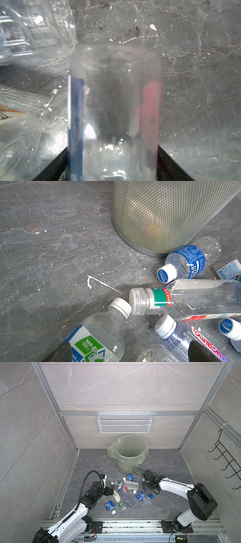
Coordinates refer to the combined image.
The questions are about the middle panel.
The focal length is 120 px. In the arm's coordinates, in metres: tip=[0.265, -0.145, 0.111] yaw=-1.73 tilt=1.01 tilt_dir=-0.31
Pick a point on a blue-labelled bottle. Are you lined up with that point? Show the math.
Blue-labelled bottle: pixel (189, 261)
Spot straight below the gripper: (120, 352)
Error right in the picture ≈ 0.119 m
Error up in the picture ≈ 0.133 m
Picture right, in the arm's axes = (cos(yaw), sin(yaw)) = (cos(-1.73), sin(-1.73)) = (-0.159, -0.987)
Picture up, in the arm's axes = (-sin(yaw), cos(yaw)) = (0.987, -0.159)
Move = error right · picture right + error up · picture up = 0.119 · (-0.159, -0.987) + 0.133 · (0.987, -0.159) = (0.112, -0.139) m
New position = tip + move = (0.265, -0.145) + (0.112, -0.139) = (0.377, -0.284) m
Distance to move = √(0.112² + (-0.139)²) = 0.179 m
Lined up (within 0.02 m)? 0.179 ≥ 0.02, so no
